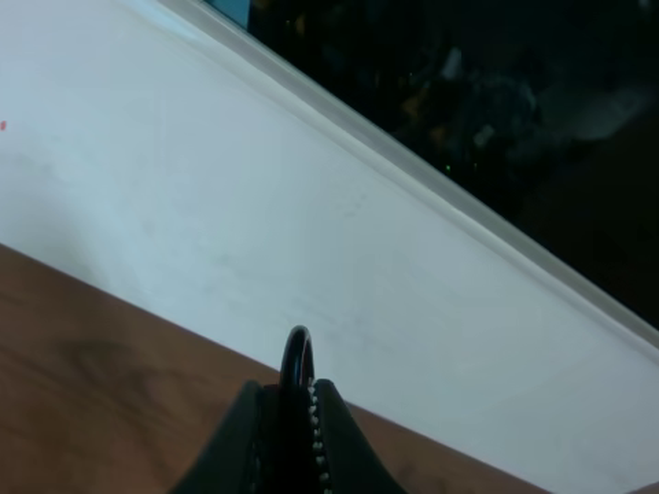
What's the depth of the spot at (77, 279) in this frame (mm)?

562 millimeters.

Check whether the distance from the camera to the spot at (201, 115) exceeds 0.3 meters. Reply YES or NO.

YES.

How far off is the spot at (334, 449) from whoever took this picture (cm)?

It's roughly 6.5 centimeters from the lens.

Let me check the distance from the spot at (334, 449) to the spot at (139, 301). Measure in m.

roughly 0.588 meters

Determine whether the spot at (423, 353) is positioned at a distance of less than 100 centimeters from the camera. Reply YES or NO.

YES.

